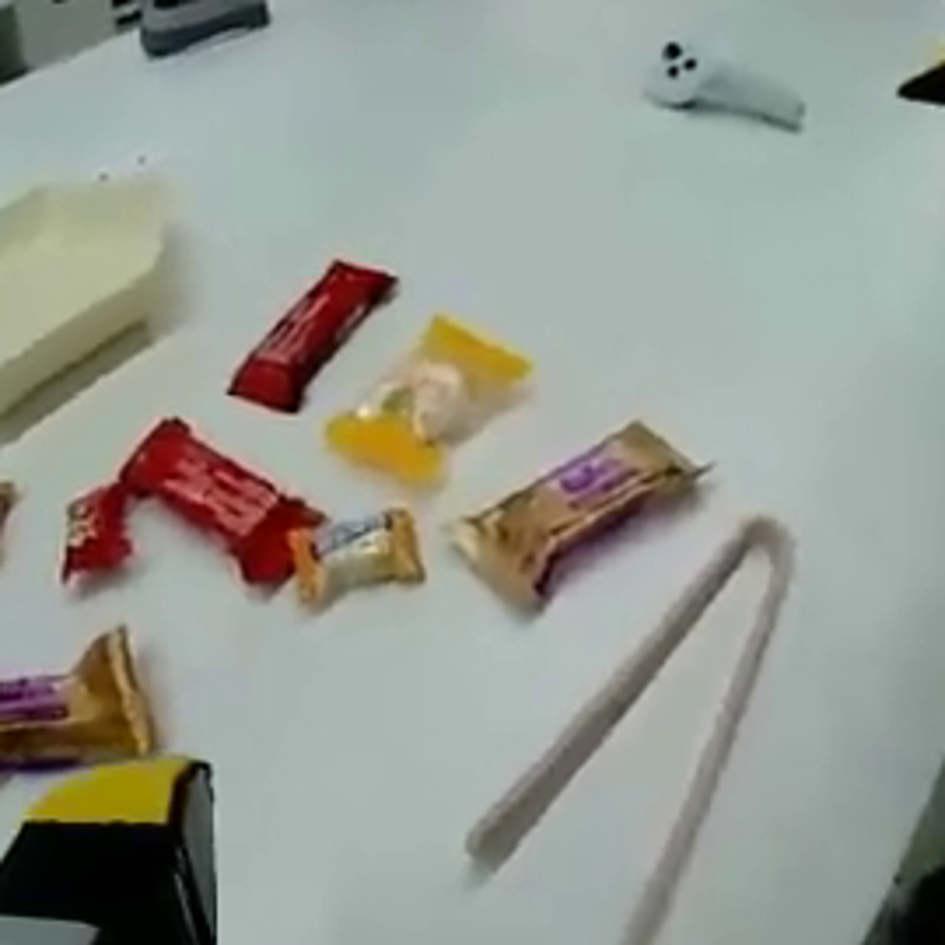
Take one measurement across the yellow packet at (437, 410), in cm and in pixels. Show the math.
True size ≈ 3.7 cm
Endpoints: (391, 371), (466, 434)
Size in the image = sqrt((466 - 391)^2 + (434 - 371)^2) = 98 px
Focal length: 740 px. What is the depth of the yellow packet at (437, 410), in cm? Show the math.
Distance = focal length * true size / size in the image = 740 * 3.7 / 98 = 27.9 cm
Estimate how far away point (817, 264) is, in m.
0.387
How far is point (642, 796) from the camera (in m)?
0.183
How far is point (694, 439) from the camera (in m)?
0.285
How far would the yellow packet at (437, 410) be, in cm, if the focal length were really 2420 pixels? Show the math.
Distance = focal length * true size / size in the image = 2420 * 3.7 / 98 = 91.4 cm
